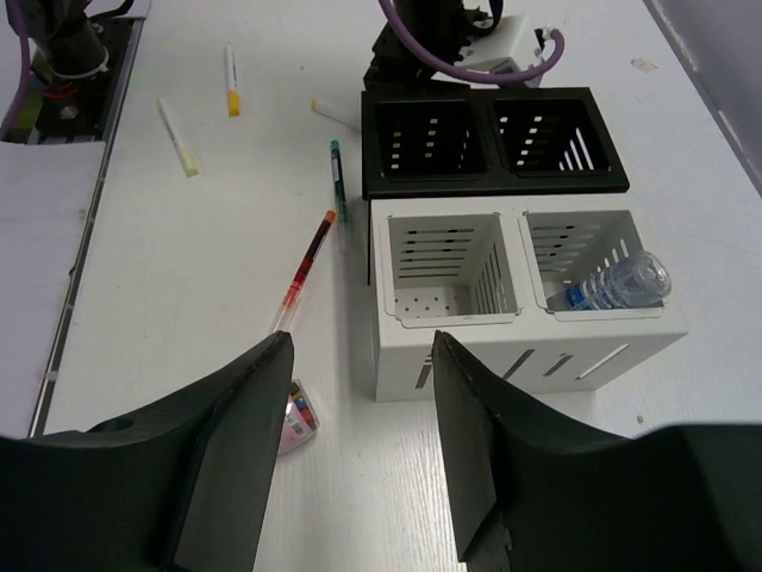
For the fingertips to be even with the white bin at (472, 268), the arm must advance 6.9 inches.
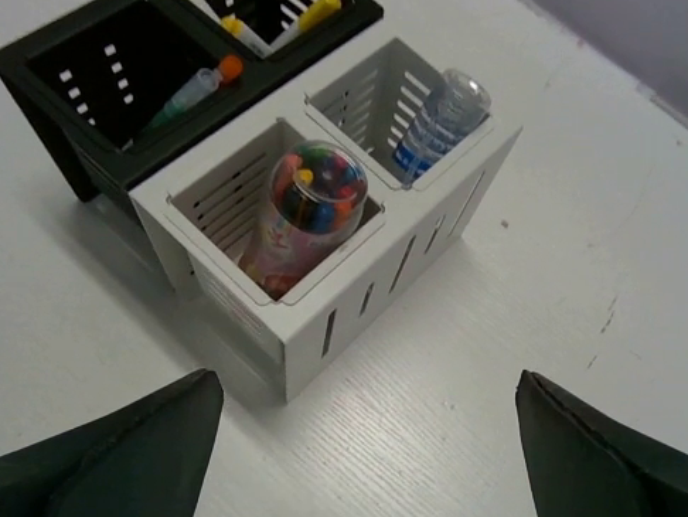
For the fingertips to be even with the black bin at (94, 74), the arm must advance 8.8 inches.
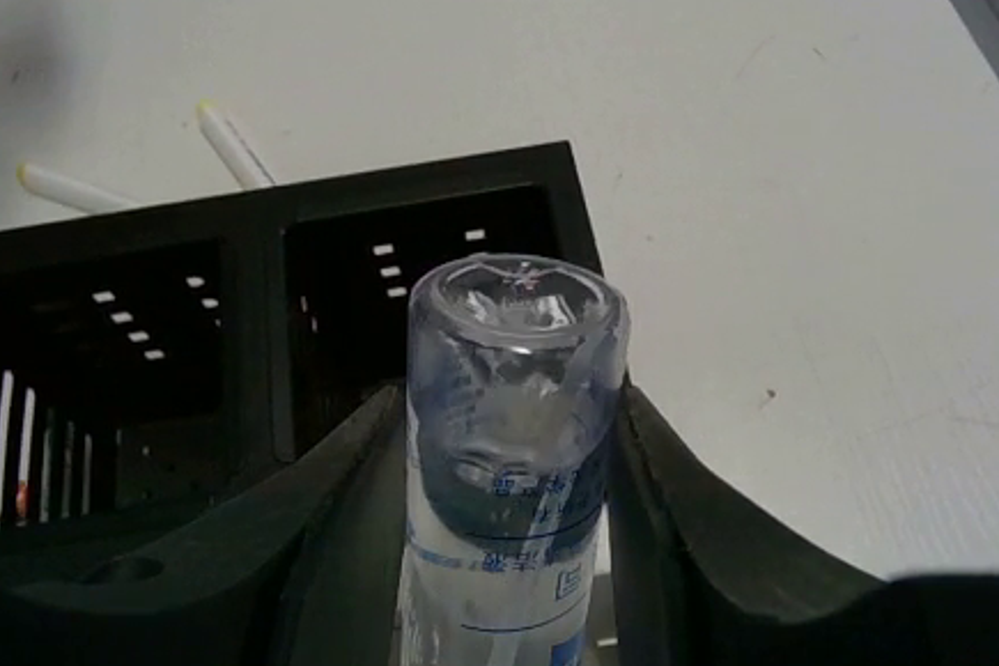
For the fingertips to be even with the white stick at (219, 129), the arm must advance 10.3 inches.
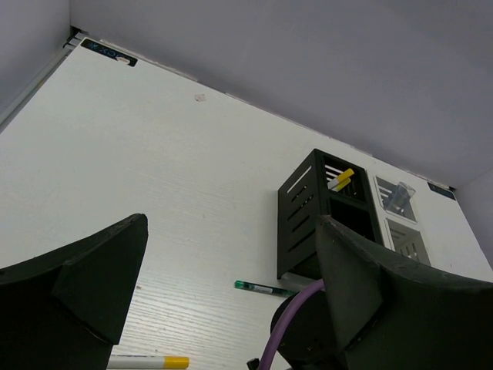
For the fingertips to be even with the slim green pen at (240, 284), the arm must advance 3.6 inches.
